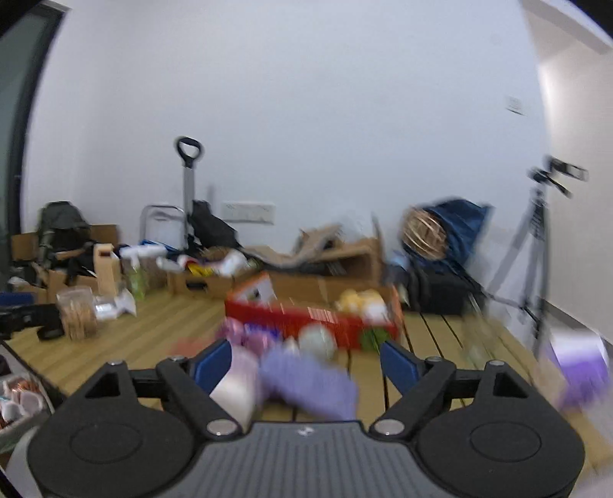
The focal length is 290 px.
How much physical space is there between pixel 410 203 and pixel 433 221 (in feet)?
0.61

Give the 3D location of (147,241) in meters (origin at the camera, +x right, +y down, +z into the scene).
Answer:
(-0.831, -0.183, 1.307)

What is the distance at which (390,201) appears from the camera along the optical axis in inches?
46.08

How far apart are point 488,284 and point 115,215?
6.776 ft

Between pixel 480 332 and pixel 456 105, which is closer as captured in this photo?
pixel 480 332

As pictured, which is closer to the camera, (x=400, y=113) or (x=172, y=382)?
(x=172, y=382)

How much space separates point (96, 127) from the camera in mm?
1297

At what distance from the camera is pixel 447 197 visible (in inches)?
44.08

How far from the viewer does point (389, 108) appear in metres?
1.07

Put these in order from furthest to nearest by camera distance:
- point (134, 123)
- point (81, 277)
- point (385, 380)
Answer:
point (134, 123) → point (81, 277) → point (385, 380)

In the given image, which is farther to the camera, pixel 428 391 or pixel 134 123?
pixel 134 123

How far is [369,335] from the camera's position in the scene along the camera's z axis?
0.47 meters

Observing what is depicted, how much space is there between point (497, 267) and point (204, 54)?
1856 millimetres

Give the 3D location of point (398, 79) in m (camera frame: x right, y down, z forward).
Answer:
(0.412, -0.899, 1.028)

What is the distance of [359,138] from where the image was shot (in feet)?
3.71

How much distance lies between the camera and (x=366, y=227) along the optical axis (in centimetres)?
117.4

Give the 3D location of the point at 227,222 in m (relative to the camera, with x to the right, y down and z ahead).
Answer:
(-0.384, -0.258, 1.315)

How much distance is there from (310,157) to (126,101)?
4.098ft

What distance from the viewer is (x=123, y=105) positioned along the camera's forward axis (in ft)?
4.08

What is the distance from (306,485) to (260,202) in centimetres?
130.3

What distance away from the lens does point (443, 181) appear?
110.6 cm

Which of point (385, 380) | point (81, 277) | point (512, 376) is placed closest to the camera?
point (512, 376)

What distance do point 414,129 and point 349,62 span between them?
17.54 inches
